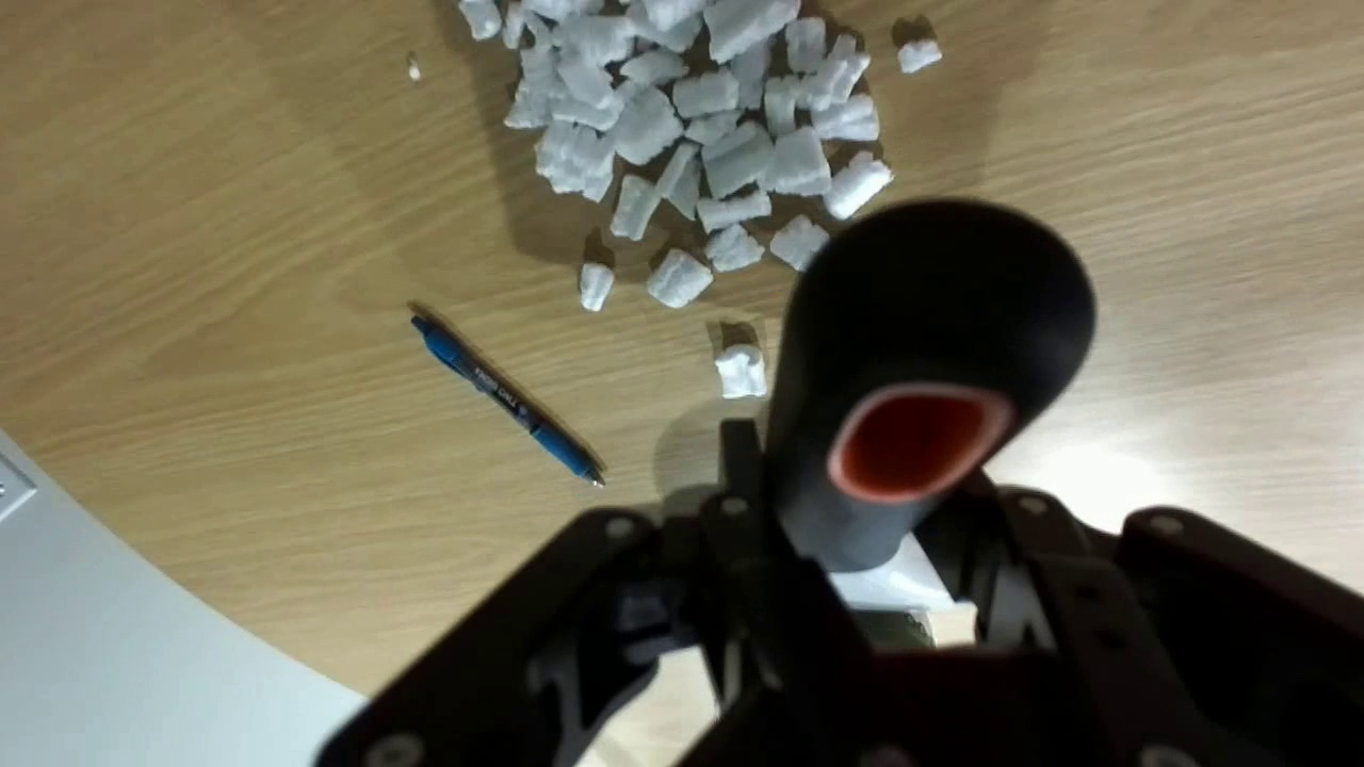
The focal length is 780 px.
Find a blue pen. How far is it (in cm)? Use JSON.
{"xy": [507, 401], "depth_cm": 43.5}
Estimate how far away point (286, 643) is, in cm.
65.6
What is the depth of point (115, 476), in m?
0.556
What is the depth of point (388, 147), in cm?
36.4
